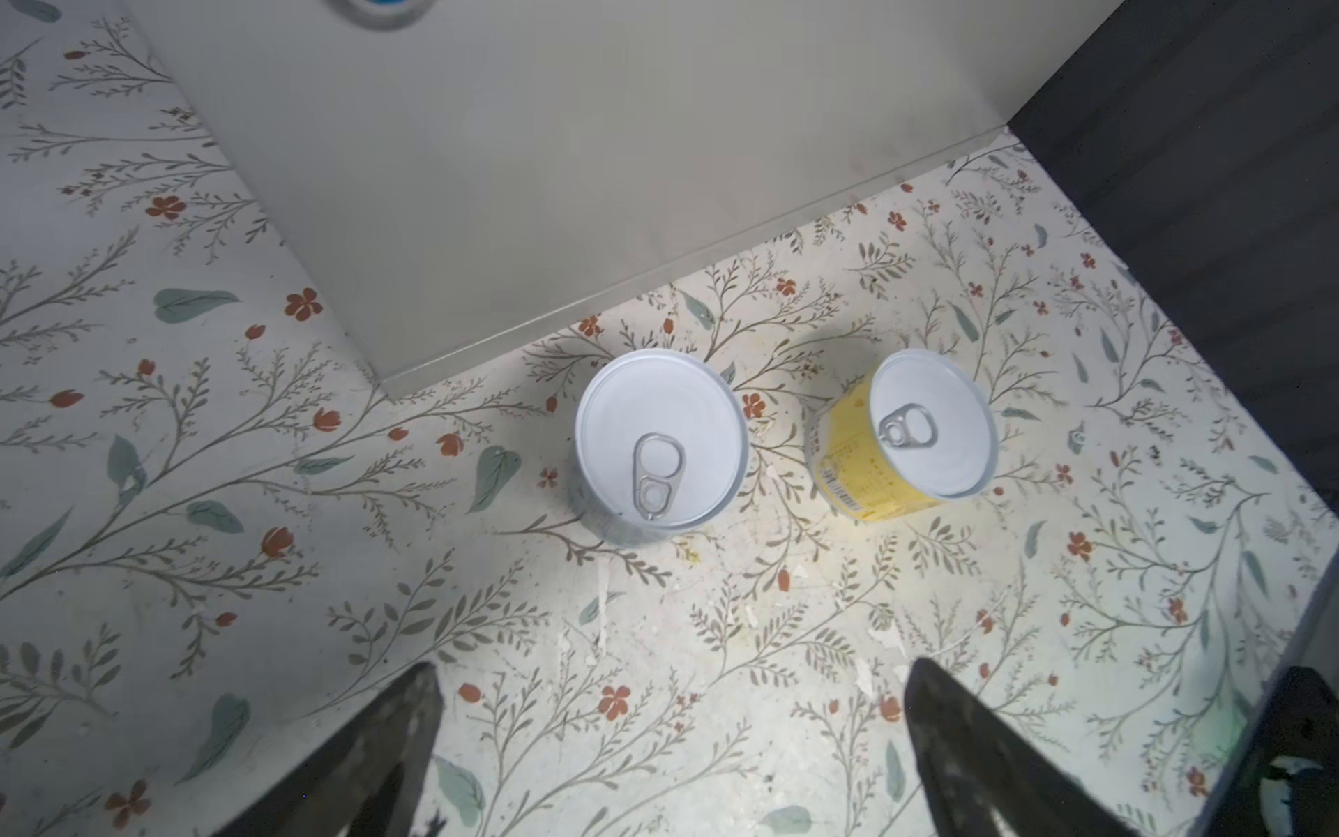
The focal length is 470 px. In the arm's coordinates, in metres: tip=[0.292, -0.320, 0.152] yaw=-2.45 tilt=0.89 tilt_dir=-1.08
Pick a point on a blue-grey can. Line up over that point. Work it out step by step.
Blue-grey can: pixel (657, 441)
Where the gripper would land: (592, 659)
Gap right in the picture ≈ 0.016 m
Gap up in the picture ≈ 0.079 m
Picture right, in the arm's axes = (cos(yaw), sin(yaw)) = (cos(-2.45), sin(-2.45)) = (-0.770, -0.638)
Picture up, in the arm's axes = (-sin(yaw), cos(yaw)) = (0.638, -0.770)
Move = gap right × picture right + gap up × picture up = 0.016 × (-0.770, -0.638) + 0.079 × (0.638, -0.770) = (0.038, -0.071) m
Target = tip + move = (0.292, -0.320) + (0.038, -0.071) = (0.330, -0.391) m
Distance to move = √(0.038² + (-0.071)²) = 0.081 m
Lined up before the move (within 0.02 m)? 0.081 ≥ 0.02, so no
